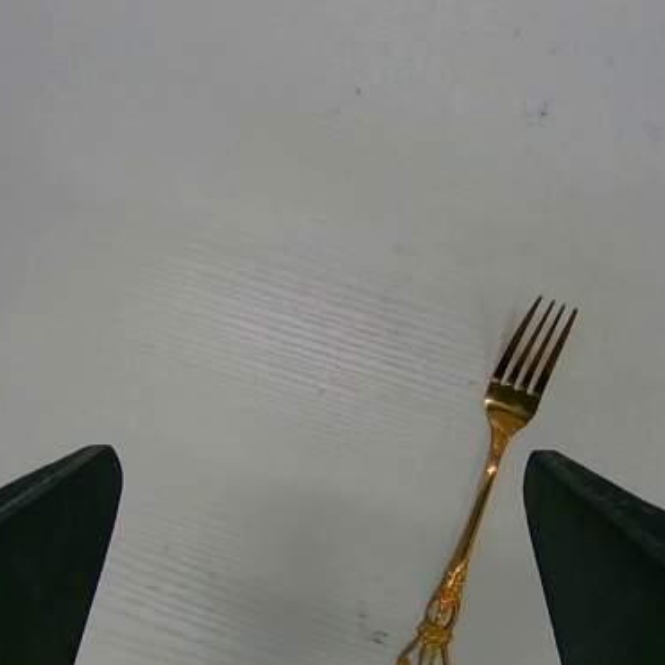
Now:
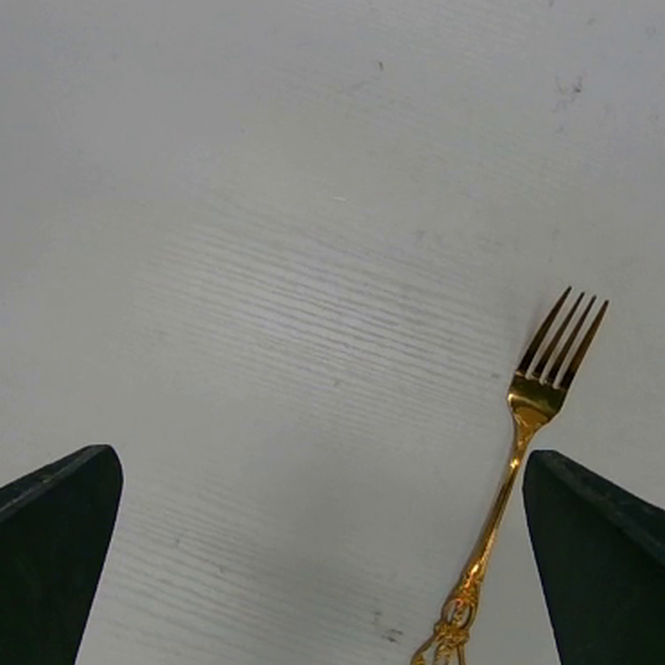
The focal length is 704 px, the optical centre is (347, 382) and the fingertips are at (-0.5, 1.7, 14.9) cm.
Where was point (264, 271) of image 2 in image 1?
[249, 286]
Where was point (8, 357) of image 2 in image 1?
out of view
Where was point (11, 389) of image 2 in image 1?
[1, 402]
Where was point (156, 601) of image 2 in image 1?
[146, 608]
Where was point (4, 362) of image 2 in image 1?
out of view
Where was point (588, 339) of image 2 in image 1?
[559, 346]
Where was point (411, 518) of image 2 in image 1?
[394, 522]
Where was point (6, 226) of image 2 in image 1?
out of view
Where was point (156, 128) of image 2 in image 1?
[145, 149]
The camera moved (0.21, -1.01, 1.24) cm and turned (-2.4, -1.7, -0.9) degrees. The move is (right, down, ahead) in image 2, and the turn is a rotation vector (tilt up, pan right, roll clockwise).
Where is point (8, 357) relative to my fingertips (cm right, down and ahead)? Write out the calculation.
In image 1: out of view, so can't triangulate
Depth by eye ≈ 32.6 cm
Right of the camera ≈ -15.9 cm
Down from the camera ≈ -1.2 cm
From the fingertips = (right, down, depth) - fingertips = (-15.9, -1.2, 32.6) - (-0.5, 1.7, 14.9) = (-15.4, -2.9, 17.7) cm
Between the fingers? no
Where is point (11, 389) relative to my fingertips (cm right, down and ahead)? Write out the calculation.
In image 1: (1, 402)
Lens distortion: small
With the camera's turn undone = (1, 402) rotated by (2.4, 1.7, 0.9) degrees = (27, 367)
Shift in y = 367 - 389 = -22 px
Pixels from centre = 367 - 382 = -15 px
Depth = (focal length * move down - pixels from centre * move ahead) / shift = (704 * (-1.01) - (-15) * 1.24) / (-22) = (-711.04 - (-18.6)) / (-22) = -692.44 / (-22) = 31.5 cm
Right of the camera ≈ -15.2 cm
Down from the camera ≈ 0.3 cm
From the fingertips = (right, down, depth) - fingertips = (-15.2, 0.3, 31.5) - (-0.5, 1.7, 14.9) = (-14.7, -1.4, 16.6) cm
Between the fingers? no
